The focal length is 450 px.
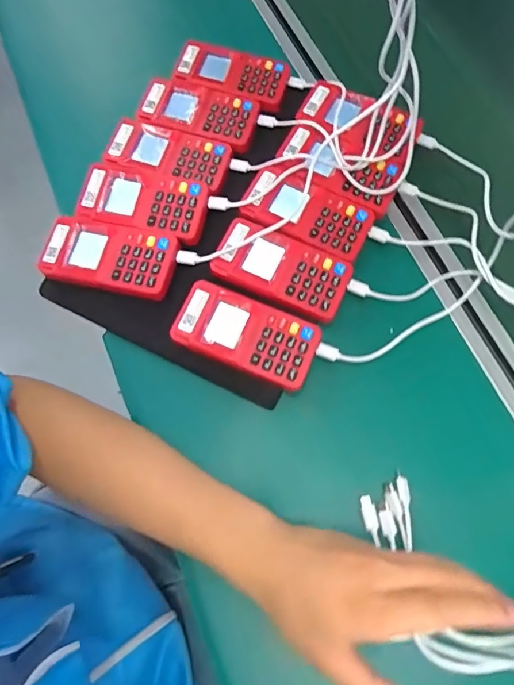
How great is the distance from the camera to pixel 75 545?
0.43 m

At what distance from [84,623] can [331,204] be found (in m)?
0.43

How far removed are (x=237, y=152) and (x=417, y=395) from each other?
0.984 feet

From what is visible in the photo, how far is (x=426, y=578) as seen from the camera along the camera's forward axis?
265 millimetres

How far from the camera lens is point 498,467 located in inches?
16.54

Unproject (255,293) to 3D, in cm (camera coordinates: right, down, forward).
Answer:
(-0.1, -4.3, 39.4)

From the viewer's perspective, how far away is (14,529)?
42.7cm

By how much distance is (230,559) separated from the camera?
0.31m

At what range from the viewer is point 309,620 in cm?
27.0

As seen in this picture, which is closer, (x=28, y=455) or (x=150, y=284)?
(x=28, y=455)

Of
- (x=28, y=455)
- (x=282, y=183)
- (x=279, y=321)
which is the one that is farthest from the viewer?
(x=282, y=183)

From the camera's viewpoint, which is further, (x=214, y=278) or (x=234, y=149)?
(x=234, y=149)

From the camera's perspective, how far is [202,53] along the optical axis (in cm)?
47.9

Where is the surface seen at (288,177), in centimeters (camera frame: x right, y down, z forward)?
(3.1, -15.9, 42.9)

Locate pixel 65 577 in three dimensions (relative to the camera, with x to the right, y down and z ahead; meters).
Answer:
(-0.174, 0.214, 0.405)

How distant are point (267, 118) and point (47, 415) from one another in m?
0.36

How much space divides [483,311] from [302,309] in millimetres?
166

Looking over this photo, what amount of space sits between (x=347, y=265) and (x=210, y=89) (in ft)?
0.81

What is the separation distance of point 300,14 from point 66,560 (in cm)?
94.3

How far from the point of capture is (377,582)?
10.46 inches

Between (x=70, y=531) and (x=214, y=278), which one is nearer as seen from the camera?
(x=214, y=278)

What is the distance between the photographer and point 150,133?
0.44 m

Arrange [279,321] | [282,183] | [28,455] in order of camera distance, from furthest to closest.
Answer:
1. [282,183]
2. [279,321]
3. [28,455]
